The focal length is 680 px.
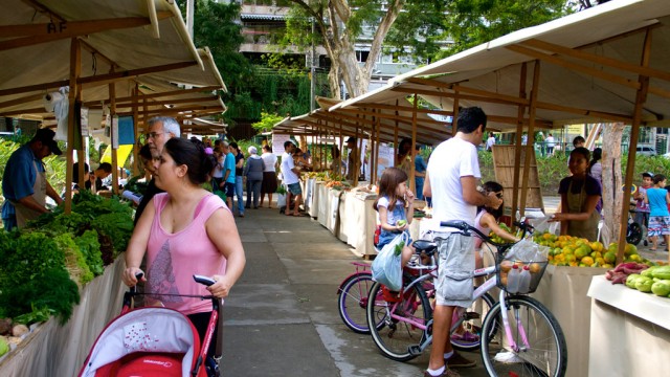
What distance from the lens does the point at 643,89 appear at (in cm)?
522

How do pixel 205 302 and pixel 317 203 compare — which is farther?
pixel 317 203

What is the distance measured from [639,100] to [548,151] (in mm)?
32640

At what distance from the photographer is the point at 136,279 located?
3.31 metres

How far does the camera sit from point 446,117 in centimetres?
1794

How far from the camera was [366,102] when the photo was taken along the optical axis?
10977 mm

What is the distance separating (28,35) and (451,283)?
3.50 metres

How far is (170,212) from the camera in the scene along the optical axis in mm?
3605

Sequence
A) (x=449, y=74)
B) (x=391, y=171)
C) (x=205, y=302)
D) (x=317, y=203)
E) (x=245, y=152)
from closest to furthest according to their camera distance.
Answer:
(x=205, y=302)
(x=391, y=171)
(x=449, y=74)
(x=317, y=203)
(x=245, y=152)

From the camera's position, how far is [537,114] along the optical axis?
408 inches

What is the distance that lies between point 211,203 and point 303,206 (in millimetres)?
16562

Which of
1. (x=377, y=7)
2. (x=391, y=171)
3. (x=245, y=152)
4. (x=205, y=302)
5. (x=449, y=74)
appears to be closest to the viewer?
(x=205, y=302)

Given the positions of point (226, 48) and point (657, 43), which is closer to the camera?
point (657, 43)

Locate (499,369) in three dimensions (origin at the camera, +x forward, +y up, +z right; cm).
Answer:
(566, -151, 138)

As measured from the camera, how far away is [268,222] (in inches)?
655

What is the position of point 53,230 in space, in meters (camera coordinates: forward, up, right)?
(5.36, -0.34, -2.23)

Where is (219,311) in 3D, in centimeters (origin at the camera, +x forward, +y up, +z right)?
(323, -59, -55)

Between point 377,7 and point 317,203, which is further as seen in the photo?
point 377,7

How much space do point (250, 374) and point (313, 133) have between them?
17.6m

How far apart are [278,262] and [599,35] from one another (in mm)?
6953

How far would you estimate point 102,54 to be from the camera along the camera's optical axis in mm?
8141

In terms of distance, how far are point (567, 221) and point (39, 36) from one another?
5.87 metres

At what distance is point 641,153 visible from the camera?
33.2m
